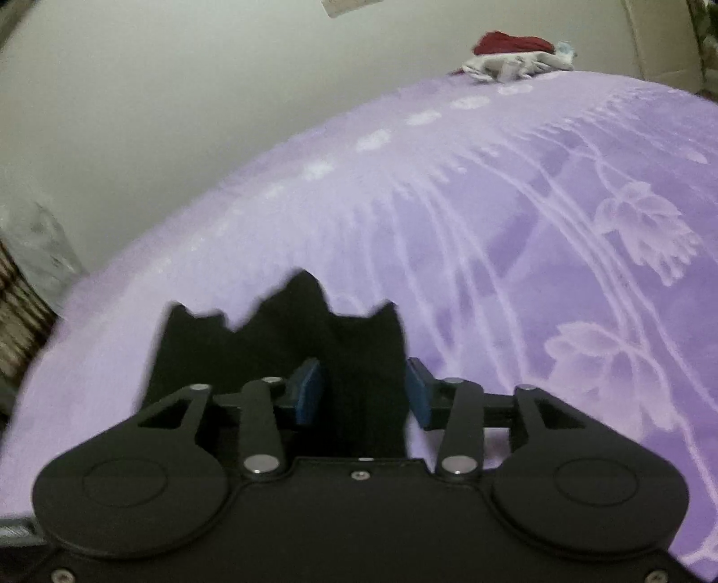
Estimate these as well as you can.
measured depth of the point at column 108, row 472 (m) ... 0.043
the point at column 314, row 176 camera range (m) ... 0.516
the point at column 235, row 245 distance from lens (m) ... 0.467
camera depth of the point at column 516, row 263 (m) ... 0.208
the point at column 110, row 402 depth from viewpoint (m) ... 0.314
lens-to-point at column 333, row 104 distance (m) ... 1.222
